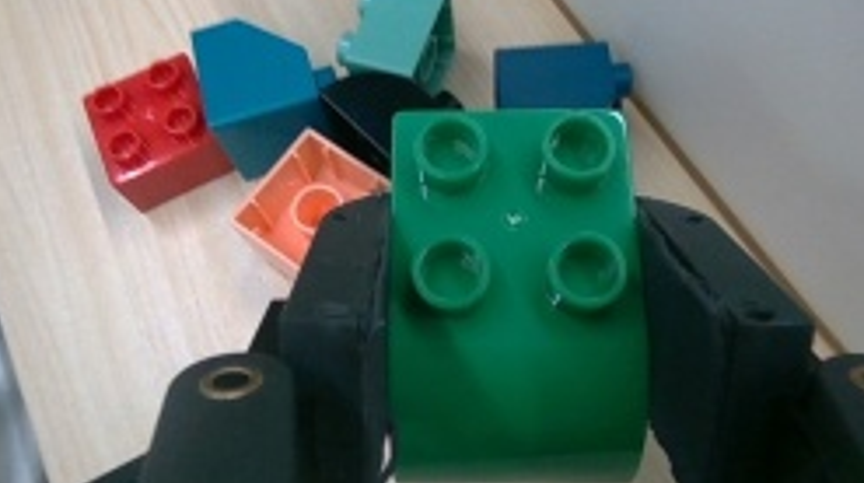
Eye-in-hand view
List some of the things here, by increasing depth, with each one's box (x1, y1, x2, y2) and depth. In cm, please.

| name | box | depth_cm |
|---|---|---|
| blue toy block | [493, 42, 633, 108] | 18.8 |
| blue toy block | [192, 21, 336, 178] | 19.2 |
| red toy block | [234, 130, 388, 280] | 19.8 |
| red toy block | [84, 52, 234, 210] | 20.4 |

